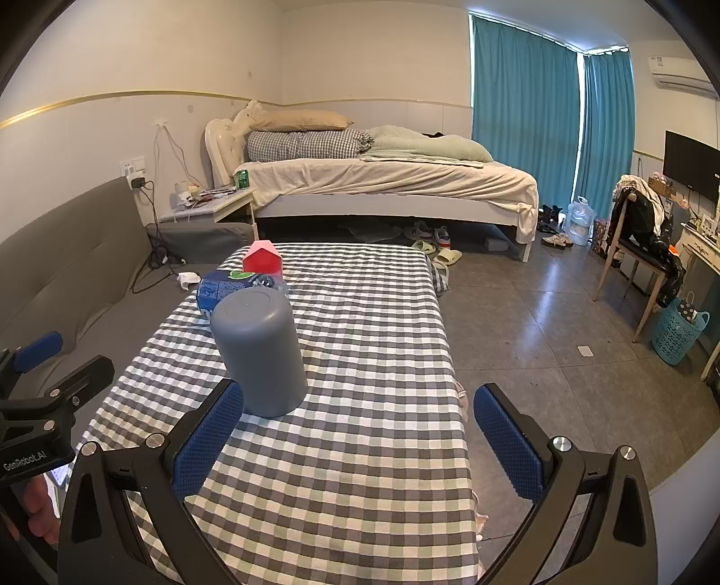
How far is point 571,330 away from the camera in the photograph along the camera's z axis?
1.075m

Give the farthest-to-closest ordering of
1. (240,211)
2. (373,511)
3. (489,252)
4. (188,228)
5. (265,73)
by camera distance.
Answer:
(265,73), (489,252), (240,211), (188,228), (373,511)

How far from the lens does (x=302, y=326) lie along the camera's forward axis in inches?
13.49

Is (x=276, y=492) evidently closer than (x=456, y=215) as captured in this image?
Yes

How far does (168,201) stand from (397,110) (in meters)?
2.517

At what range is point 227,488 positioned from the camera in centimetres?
16.6

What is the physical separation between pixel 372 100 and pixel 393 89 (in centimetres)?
27.0

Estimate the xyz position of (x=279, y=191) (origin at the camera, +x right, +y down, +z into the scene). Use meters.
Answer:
(-0.503, -0.706, 1.605)

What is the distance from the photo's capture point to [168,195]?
1.181 meters

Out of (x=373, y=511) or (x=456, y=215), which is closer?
(x=373, y=511)

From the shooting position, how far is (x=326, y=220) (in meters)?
2.129

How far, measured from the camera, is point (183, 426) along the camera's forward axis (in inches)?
2.59

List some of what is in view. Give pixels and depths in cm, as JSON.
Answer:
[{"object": "cup", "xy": [261, 351], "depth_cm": 19.4}]

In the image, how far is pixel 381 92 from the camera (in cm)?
240.6

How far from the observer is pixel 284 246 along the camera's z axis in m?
0.566

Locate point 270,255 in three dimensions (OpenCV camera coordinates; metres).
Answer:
(-0.134, -0.071, 0.399)

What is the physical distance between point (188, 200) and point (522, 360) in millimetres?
1710

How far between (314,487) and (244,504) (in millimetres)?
59
